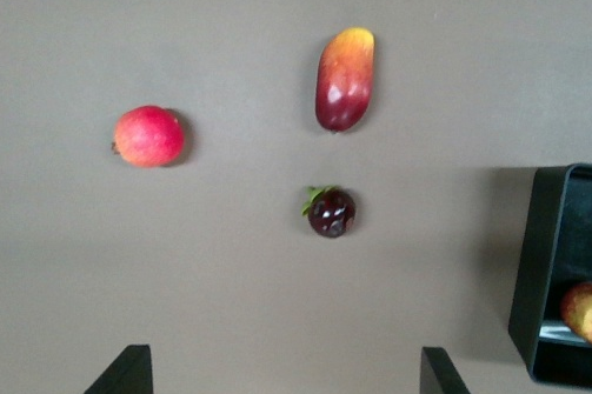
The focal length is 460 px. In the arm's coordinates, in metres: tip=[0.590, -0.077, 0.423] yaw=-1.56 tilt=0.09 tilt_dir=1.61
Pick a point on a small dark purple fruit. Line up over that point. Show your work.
Small dark purple fruit: at (330, 205)
Where the gripper would land: (334, 222)
Offset right in the image ≈ -0.004 m
Offset up in the image ≈ 0.020 m
Image right, in the arm's axes = (cos(yaw), sin(yaw)) = (cos(-1.56), sin(-1.56)) = (0.011, -1.000)
Image up, in the arm's axes = (-sin(yaw), cos(yaw)) = (1.000, 0.011)
Move = offset right × image right + offset up × image up = -0.004 × (0.011, -1.000) + 0.020 × (1.000, 0.011) = (0.020, 0.004) m
New position = tip + move = (0.590, -0.077) + (0.020, 0.004) = (0.610, -0.073) m
Length of the move = √(0.020² + 0.004²) = 0.02040 m
Lined up to begin with (within 0.02 m)? 0.02040 ≥ 0.02, so no
